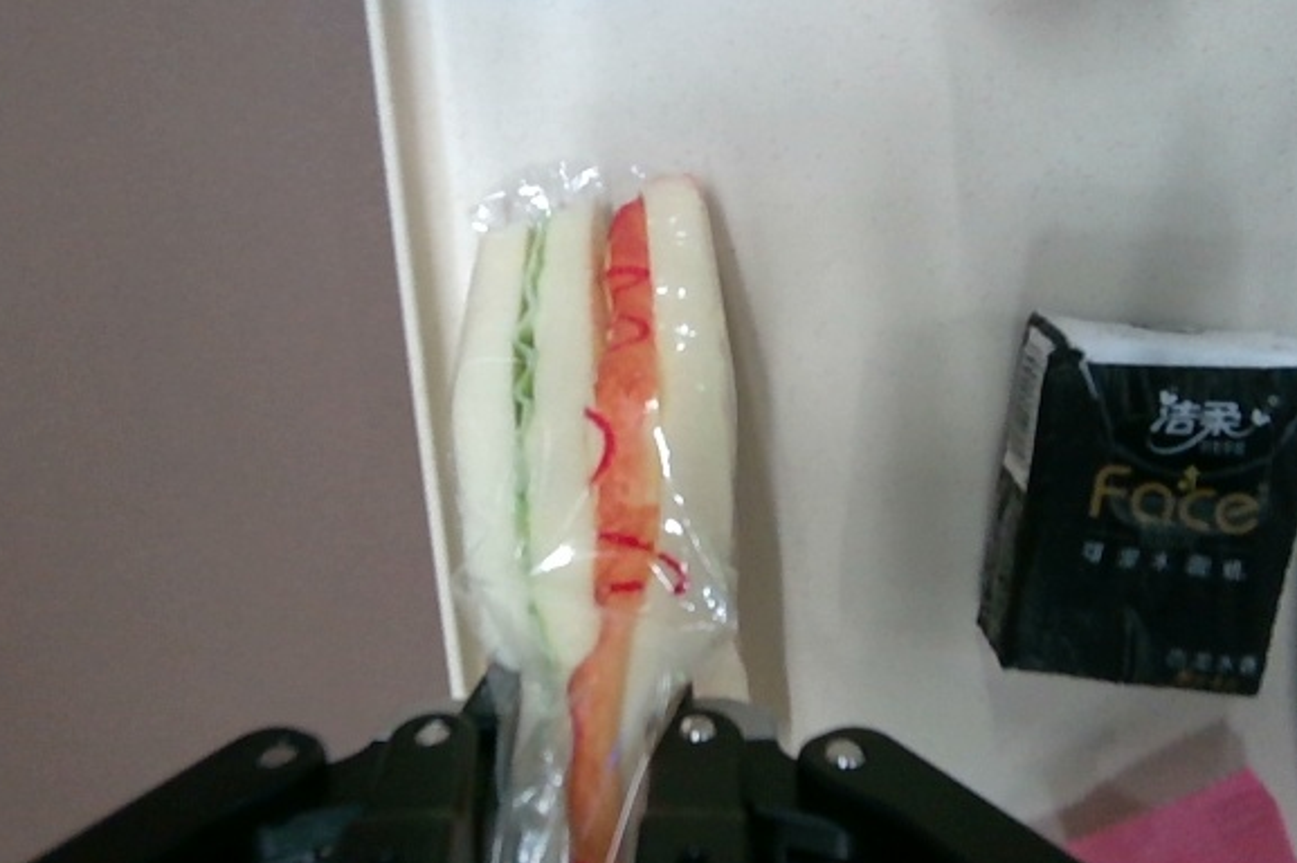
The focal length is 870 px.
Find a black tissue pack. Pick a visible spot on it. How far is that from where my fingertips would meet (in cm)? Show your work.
Where the fingertips would meet: pixel (602, 656), depth ≈ 15.5 cm
Black tissue pack: pixel (1143, 504), depth ≈ 16.4 cm
Ahead = object depth − fingertip depth = 16.4 − 15.5 = 0.9 cm
Right of the fingertips ≈ 10.3 cm
Down from the fingertips ≈ -2.5 cm
Total distance = √(ahead² + right² + down²) = √(0.9² + 10.3² + (-2.5)²) = 10.6 cm
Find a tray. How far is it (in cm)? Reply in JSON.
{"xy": [828, 156], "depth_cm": 18.5}
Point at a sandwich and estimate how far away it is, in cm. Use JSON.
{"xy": [594, 470], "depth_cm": 14.2}
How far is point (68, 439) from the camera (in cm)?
22.0
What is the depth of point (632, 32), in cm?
18.5
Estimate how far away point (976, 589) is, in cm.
19.8
